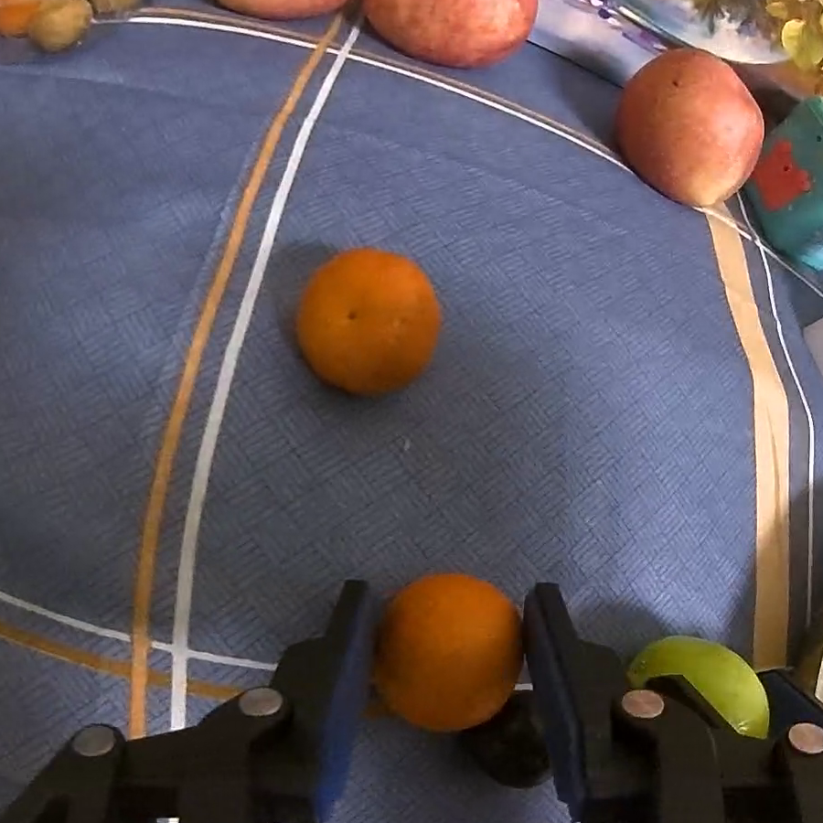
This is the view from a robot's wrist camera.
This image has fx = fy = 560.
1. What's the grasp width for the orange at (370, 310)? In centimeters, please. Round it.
4
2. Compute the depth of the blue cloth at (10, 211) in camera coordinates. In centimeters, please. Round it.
12
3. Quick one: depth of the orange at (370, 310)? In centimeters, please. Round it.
13
